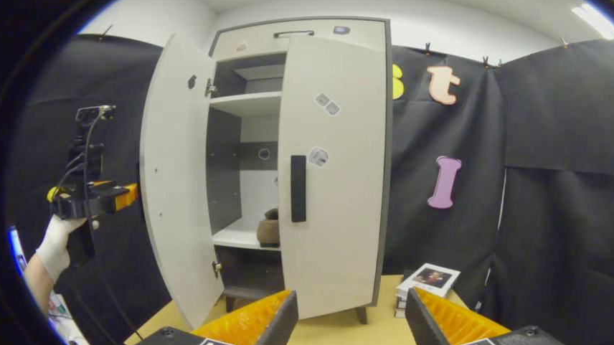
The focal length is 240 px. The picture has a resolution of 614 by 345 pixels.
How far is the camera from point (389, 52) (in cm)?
52.9

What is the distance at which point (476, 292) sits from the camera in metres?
0.940

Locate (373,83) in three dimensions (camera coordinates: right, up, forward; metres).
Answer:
(0.154, 0.258, 0.520)

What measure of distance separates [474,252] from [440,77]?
1.152 metres

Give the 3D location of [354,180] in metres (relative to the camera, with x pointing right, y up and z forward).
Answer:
(0.110, -0.020, 0.521)

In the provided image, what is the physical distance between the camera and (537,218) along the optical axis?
618mm

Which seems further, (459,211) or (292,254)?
(459,211)

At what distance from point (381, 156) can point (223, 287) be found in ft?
2.134

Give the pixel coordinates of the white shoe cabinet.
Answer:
[300,29]

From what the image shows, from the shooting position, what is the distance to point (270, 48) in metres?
0.568

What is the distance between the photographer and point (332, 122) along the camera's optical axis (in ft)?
1.644

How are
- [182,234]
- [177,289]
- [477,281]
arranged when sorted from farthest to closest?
[477,281]
[182,234]
[177,289]

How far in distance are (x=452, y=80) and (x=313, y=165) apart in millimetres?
1107

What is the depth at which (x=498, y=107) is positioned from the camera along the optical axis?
92.2cm

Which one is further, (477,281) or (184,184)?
(477,281)

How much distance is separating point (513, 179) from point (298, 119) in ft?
3.741

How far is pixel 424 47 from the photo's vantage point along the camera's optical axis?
3.473ft

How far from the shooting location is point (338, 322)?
0.594m
